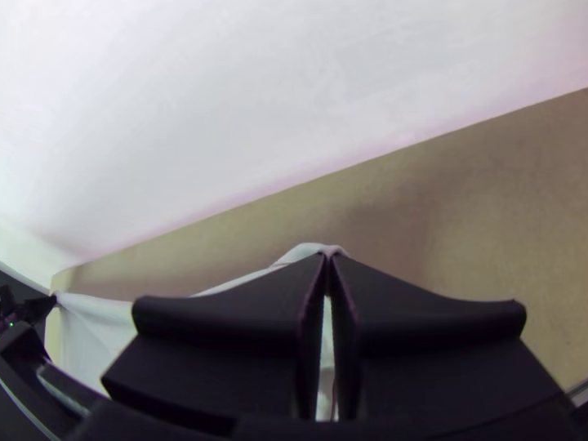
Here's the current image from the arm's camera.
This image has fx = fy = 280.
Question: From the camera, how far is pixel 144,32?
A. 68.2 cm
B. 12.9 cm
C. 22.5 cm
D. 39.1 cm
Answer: B.

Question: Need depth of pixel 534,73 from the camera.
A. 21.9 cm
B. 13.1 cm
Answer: B.

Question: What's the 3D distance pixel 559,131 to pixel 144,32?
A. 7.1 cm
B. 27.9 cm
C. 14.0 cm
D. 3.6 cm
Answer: B.

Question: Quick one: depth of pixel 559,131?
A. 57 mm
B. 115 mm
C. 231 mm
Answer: B.

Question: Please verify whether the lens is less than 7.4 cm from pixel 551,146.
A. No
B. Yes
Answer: A.

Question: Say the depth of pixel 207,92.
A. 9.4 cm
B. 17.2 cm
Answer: B.

